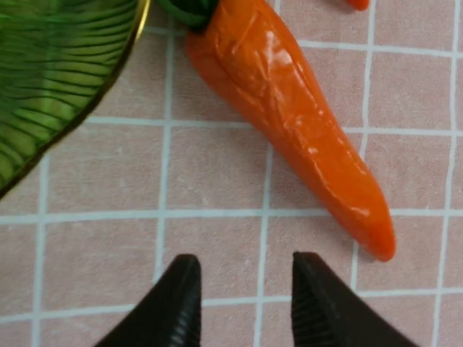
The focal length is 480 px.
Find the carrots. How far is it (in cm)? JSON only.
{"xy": [296, 118], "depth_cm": 19.1}
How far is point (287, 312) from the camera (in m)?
0.23
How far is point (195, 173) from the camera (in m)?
0.21
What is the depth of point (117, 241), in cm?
20.3
